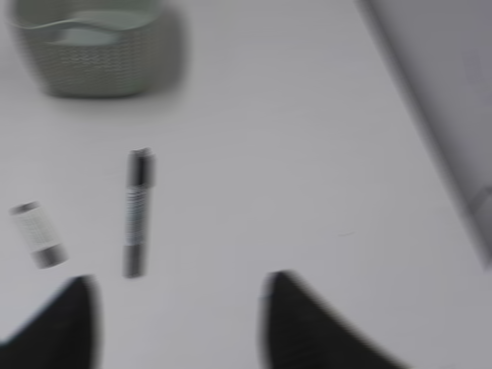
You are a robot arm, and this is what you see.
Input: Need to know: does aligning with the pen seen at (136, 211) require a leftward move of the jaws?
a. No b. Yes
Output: b.
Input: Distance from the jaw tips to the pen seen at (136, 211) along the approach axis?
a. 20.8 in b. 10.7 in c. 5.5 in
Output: b.
